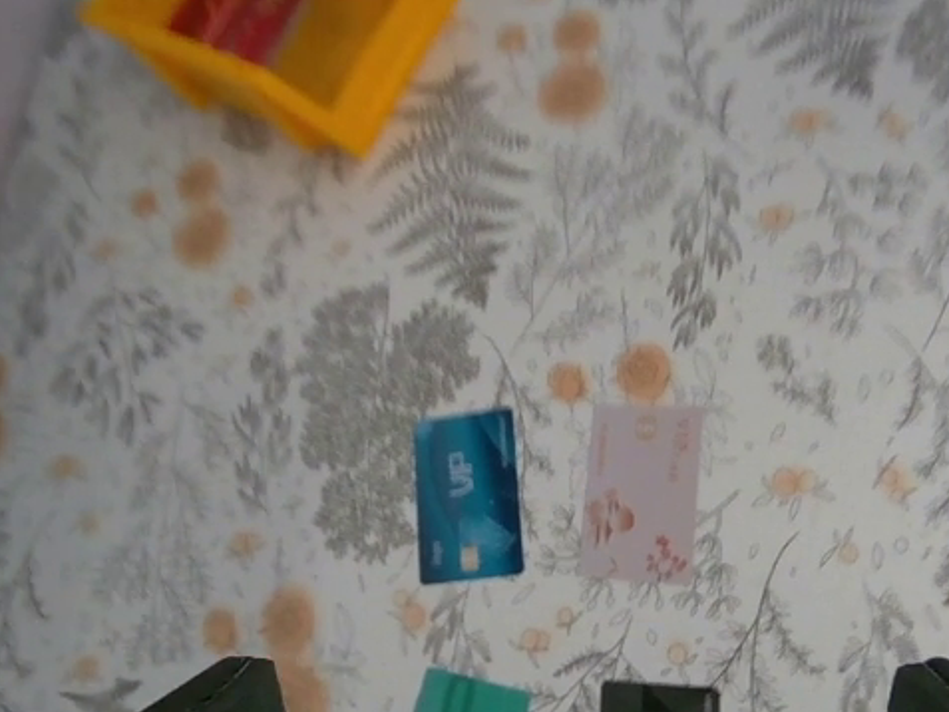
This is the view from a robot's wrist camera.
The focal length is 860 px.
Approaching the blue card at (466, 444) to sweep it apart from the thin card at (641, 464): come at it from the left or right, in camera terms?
right
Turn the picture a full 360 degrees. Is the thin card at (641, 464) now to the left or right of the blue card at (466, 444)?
right
